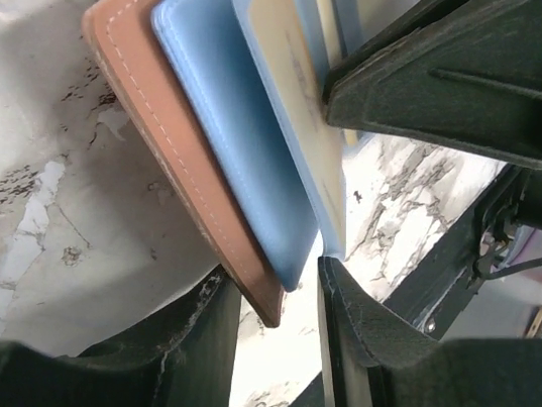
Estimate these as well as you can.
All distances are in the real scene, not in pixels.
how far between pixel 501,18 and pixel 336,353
About 107 mm.
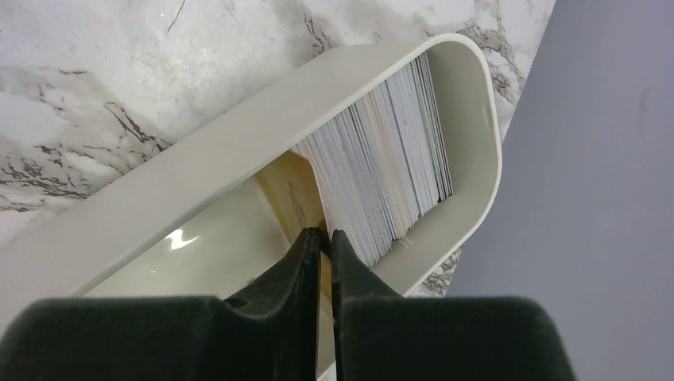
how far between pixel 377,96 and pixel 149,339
About 145 mm.
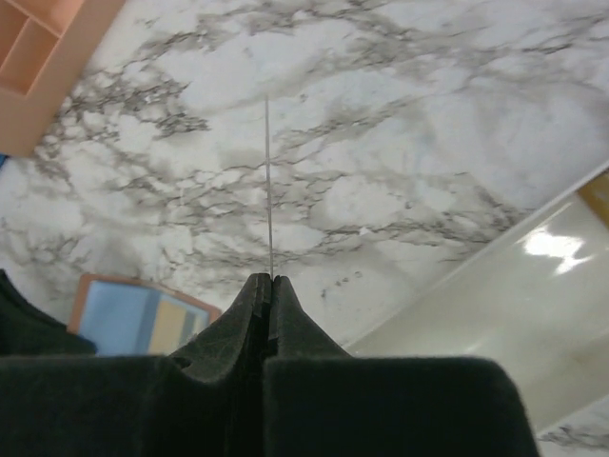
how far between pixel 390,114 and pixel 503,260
About 145 mm.
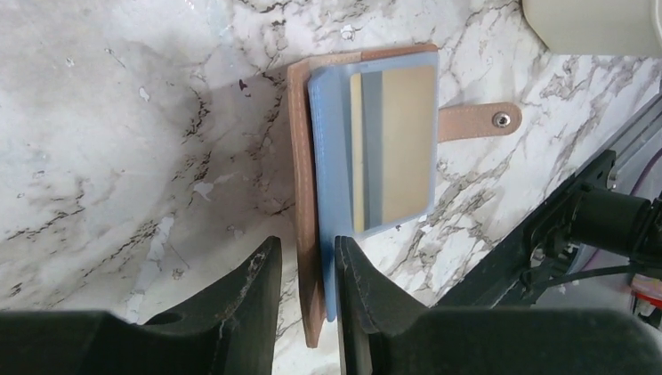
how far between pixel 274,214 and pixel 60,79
About 100 mm.
